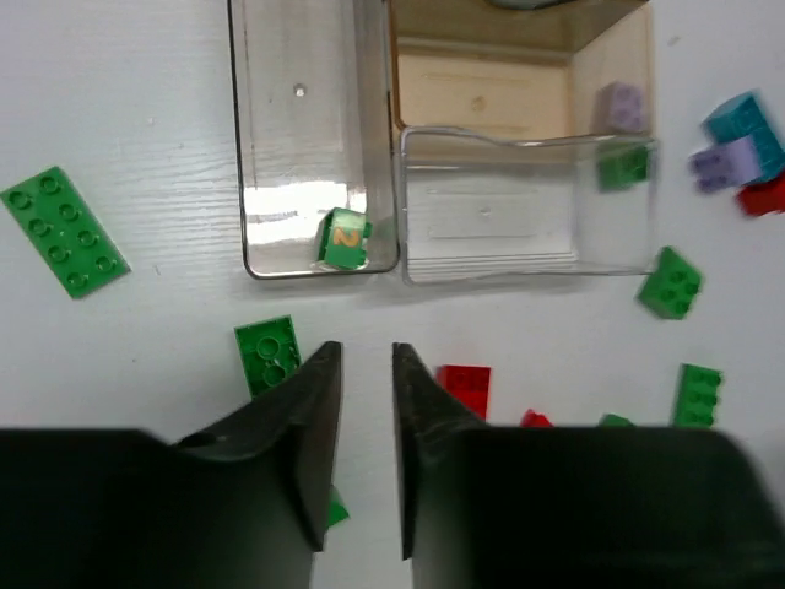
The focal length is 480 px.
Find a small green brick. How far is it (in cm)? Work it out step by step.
Position in the image: (269, 354)
Endpoints: (243, 363), (296, 349)
Size in the image = √((296 − 243)² + (363 − 349)²) = 55 px
Real size ≈ 3.1 cm
Distance from the camera = focal length × real size ÷ size in the image = 480 × 3.1 ÷ 55 = 27.1 cm
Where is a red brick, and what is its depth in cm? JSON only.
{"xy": [466, 388], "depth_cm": 10.2}
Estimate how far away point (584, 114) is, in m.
0.33
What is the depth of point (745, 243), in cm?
39.2
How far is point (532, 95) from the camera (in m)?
0.33
